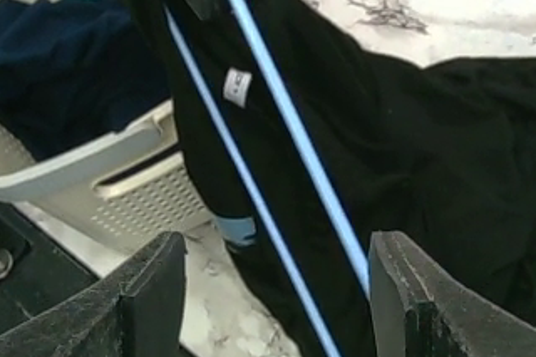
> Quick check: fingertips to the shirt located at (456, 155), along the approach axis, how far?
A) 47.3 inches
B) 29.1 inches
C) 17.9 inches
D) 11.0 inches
D)
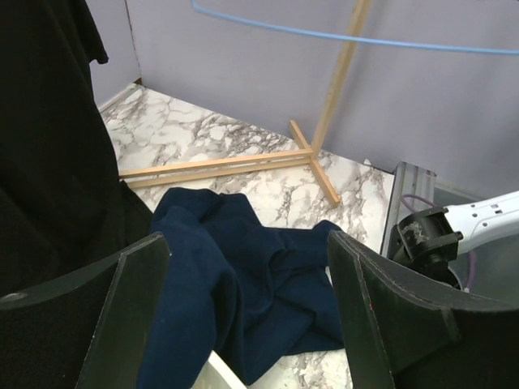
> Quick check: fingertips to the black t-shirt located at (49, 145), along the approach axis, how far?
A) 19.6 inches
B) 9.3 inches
B)
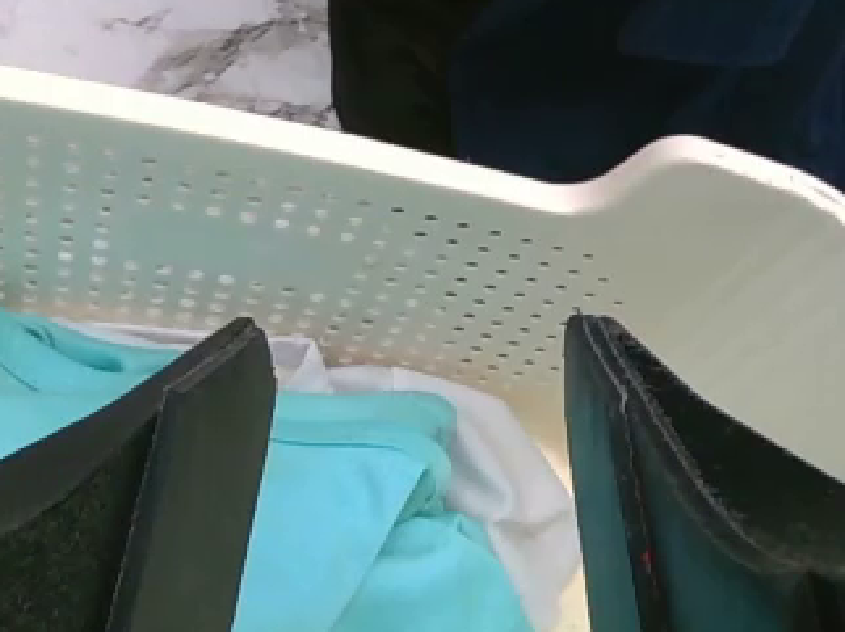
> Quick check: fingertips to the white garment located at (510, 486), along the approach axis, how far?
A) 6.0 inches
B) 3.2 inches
B)
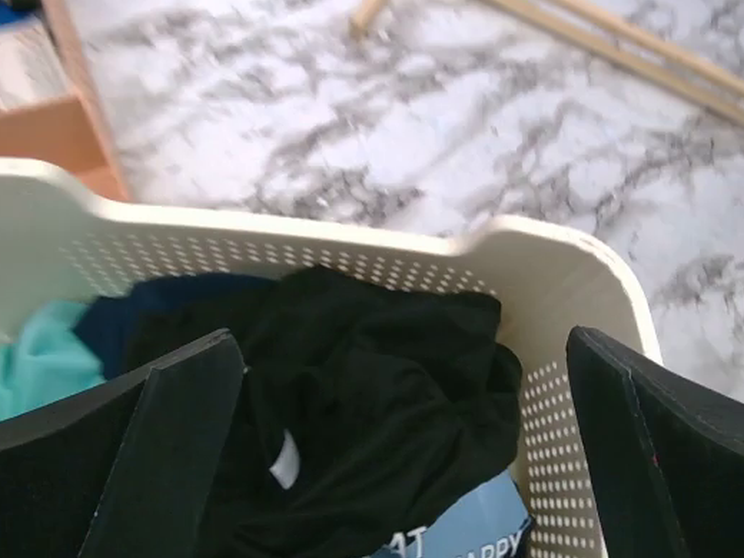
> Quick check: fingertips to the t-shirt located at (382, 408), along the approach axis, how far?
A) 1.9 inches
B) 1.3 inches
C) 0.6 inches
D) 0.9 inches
B)
